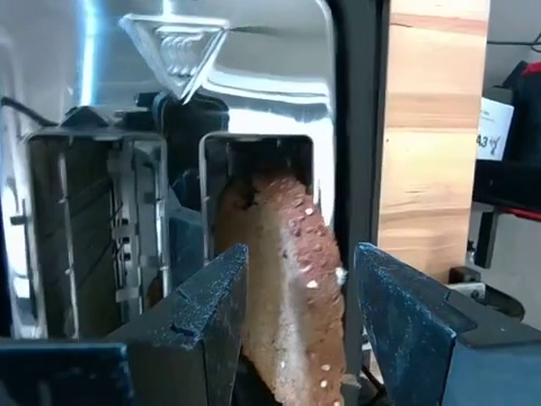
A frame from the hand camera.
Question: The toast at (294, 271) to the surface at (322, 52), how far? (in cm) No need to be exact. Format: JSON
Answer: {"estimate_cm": 7}

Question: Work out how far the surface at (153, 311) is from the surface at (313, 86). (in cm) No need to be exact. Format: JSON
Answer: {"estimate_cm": 8}

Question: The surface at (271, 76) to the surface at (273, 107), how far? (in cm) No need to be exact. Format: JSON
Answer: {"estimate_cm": 1}

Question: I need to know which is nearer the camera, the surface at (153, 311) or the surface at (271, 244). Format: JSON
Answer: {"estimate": "surface at (153, 311)"}

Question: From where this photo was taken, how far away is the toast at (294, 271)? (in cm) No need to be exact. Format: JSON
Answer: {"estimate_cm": 11}

